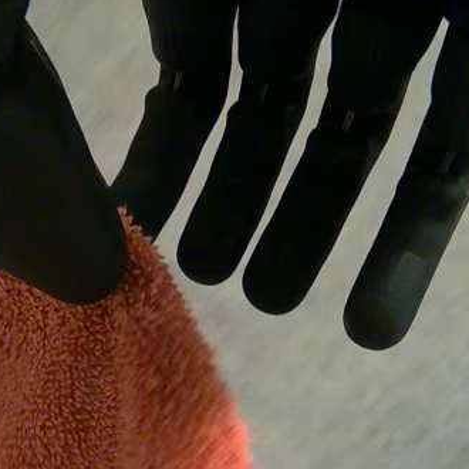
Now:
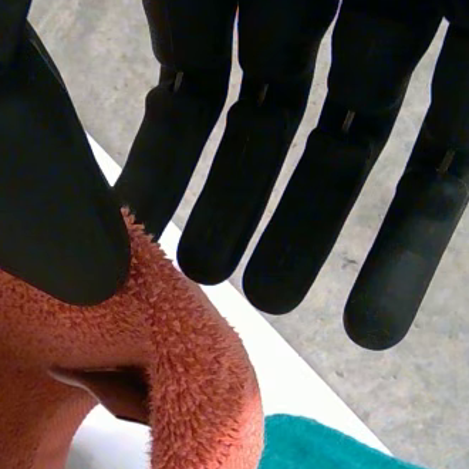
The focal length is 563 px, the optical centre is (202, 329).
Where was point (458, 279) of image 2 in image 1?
[277, 374]
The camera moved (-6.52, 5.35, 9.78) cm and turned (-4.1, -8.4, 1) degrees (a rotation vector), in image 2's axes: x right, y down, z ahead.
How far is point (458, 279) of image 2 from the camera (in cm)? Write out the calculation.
Same point in image 1: (277, 374)
Lens distortion: small
With the camera's turn undone = (277, 374) rotated by (4.1, 8.4, -1) degrees = (363, 332)
Disparity in x = 363 - 458 = -95 px
Pixels from centre = 363 - 202 = 161 px
Depth = (focal length * move right - pixels from centre * move ahead) / disparity = (563 * (-6.52) - 161 * 9.78) / (-95) = (-3670.76 - 1574.58) / (-95) = -5245.34 / (-95) = 55.2 cm
